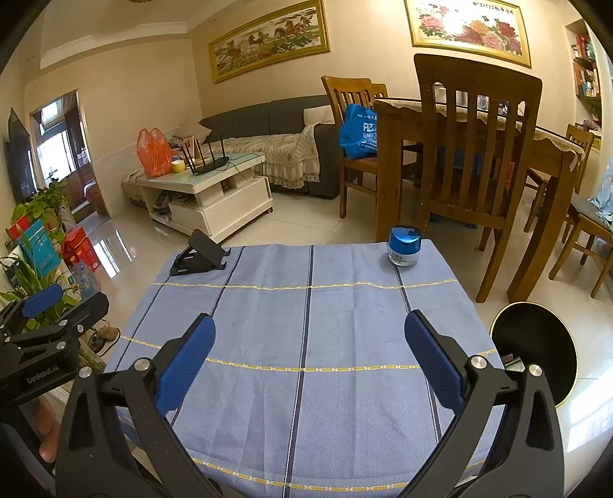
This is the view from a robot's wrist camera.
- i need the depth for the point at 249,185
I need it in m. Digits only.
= 1.471
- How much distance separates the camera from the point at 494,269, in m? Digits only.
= 0.716
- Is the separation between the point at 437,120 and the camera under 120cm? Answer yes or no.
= yes
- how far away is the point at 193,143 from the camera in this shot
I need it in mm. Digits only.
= 1596
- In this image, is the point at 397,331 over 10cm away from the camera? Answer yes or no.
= yes
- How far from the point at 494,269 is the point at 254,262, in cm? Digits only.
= 87.7
